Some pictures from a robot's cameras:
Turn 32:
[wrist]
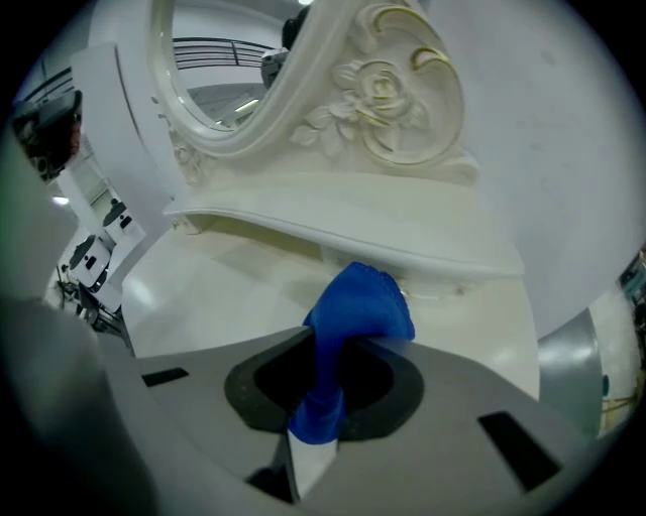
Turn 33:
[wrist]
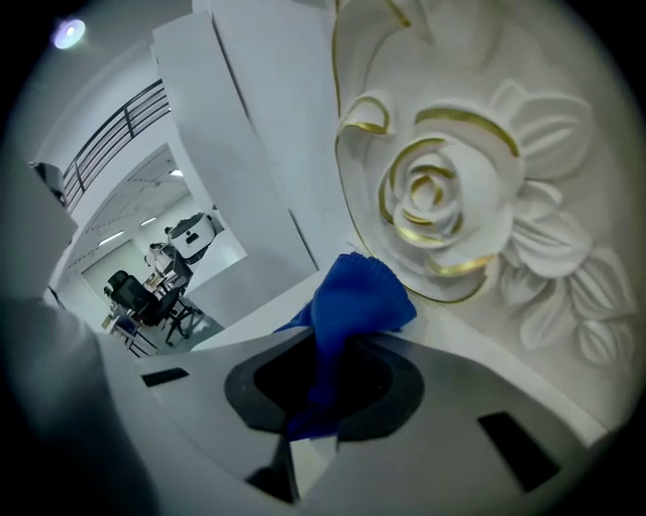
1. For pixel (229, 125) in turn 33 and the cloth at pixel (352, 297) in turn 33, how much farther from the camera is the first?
289 millimetres
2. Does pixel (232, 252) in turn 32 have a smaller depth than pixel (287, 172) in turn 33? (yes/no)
Yes
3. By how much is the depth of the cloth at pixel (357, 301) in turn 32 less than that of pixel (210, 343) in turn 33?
172 millimetres
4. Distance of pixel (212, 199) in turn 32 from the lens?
248 millimetres
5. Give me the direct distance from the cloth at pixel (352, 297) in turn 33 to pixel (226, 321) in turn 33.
844 millimetres
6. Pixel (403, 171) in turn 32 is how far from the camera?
165 millimetres
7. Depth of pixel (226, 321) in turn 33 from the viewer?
671 millimetres
